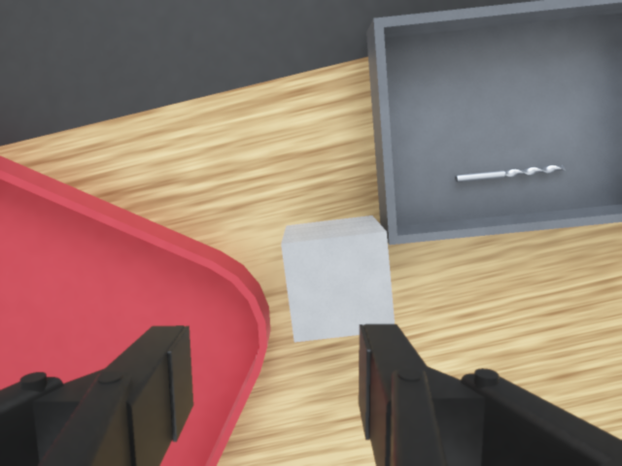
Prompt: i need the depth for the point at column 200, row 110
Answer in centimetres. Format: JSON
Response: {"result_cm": 23.6}

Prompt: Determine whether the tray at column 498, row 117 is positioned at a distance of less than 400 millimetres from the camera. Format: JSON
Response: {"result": true}

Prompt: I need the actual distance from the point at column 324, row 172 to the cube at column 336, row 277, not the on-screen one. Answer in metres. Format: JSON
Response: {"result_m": 0.063}

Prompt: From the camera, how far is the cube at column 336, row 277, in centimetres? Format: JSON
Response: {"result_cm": 20.5}

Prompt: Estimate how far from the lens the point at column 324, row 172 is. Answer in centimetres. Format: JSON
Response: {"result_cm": 24.2}

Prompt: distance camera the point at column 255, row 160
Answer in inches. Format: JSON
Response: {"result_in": 9.5}

